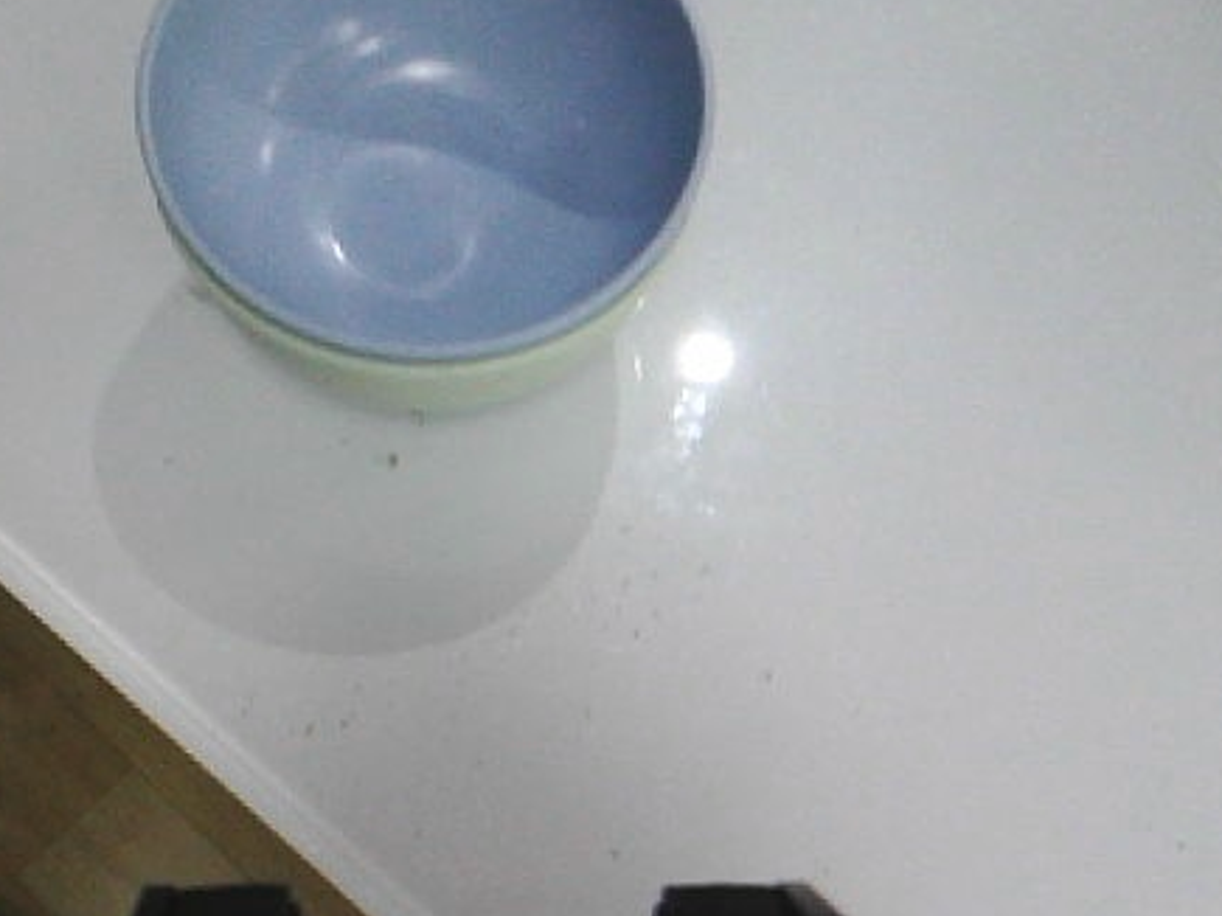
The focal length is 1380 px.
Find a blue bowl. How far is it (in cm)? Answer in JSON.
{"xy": [414, 167], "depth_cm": 38.1}
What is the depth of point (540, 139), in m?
0.38
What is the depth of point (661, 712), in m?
0.35
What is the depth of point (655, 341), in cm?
38.3
